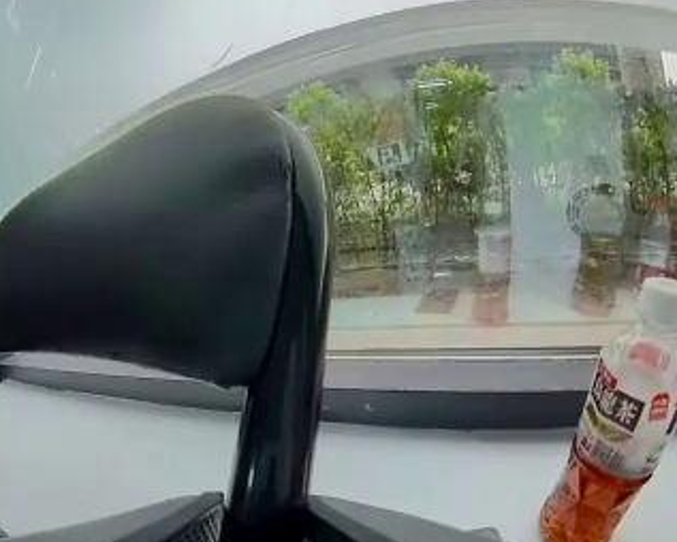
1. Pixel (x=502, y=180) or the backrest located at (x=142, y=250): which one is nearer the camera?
The backrest located at (x=142, y=250).
